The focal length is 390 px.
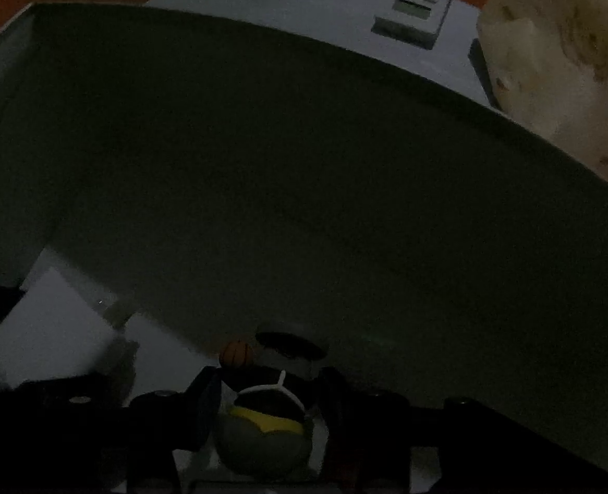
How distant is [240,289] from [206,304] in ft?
0.066

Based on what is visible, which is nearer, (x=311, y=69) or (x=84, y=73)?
(x=311, y=69)

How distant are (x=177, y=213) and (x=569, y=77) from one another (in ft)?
0.802

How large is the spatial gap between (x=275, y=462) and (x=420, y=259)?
11.2 cm

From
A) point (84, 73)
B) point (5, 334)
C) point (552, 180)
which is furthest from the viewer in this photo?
point (84, 73)

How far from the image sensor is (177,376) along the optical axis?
0.607 ft

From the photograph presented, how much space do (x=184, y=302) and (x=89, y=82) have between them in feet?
0.450

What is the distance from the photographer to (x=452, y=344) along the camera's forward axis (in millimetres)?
188

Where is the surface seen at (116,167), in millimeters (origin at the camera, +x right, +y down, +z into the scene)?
(-123, -56, 234)

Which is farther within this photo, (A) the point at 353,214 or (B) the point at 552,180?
(A) the point at 353,214

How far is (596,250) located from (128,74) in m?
0.209

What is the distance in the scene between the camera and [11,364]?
0.426ft

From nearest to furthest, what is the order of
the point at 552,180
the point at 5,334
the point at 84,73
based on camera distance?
the point at 552,180 → the point at 5,334 → the point at 84,73

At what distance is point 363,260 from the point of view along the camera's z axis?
0.206m

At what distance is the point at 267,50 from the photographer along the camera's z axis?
0.115 meters

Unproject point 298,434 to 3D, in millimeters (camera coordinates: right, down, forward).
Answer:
(-1, 61, 118)

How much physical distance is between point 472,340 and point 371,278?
0.210 ft

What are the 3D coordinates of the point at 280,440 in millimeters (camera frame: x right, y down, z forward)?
(-7, 62, 114)

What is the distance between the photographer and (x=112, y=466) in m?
0.166

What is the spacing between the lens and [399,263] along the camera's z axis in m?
0.194

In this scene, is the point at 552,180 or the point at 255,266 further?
the point at 255,266

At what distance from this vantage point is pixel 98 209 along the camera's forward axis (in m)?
0.224

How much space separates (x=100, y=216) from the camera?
8.74 inches
